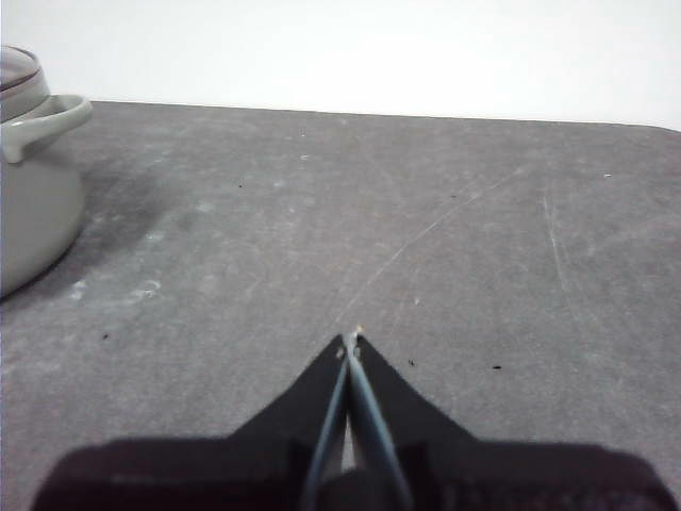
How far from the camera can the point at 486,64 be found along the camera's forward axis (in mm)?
697

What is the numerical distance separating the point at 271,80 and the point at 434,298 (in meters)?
0.51

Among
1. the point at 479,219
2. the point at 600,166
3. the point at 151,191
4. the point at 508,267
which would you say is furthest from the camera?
the point at 600,166

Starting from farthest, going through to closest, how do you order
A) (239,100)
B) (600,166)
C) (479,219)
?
(239,100) → (600,166) → (479,219)

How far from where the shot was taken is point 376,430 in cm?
8.8

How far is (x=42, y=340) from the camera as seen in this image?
304 mm

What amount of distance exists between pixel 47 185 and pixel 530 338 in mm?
341

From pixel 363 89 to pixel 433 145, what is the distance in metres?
0.17

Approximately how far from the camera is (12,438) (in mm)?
243

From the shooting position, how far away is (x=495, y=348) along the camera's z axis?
1.017 ft

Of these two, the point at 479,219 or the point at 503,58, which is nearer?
the point at 479,219

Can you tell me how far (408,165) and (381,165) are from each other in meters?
0.03

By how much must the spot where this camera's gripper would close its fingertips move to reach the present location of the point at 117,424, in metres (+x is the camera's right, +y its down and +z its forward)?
(-0.121, 0.064, 0.119)

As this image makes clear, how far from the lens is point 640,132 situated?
0.70 metres

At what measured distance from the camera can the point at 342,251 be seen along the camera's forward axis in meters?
0.40

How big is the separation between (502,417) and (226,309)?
0.629 ft

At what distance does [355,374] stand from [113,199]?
43.9 cm

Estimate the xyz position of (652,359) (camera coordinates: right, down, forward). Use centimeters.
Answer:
(19.3, 6.7, 30.6)

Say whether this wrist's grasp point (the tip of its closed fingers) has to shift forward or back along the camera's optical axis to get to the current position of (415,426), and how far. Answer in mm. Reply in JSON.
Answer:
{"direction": "back", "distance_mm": 51}

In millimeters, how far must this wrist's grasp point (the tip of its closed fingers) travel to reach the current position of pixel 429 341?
191

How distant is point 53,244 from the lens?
0.34 m

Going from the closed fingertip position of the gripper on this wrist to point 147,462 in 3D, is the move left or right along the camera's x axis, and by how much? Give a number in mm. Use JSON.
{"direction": "left", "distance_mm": 22}

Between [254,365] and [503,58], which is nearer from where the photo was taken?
[254,365]

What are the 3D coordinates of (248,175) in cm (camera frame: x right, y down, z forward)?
(-11.2, -8.7, 53.3)

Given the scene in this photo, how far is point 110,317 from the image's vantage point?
32.4 cm

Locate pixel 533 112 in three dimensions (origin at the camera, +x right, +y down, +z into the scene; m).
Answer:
(0.280, -0.215, 0.732)

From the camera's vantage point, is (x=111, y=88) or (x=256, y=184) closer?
(x=256, y=184)
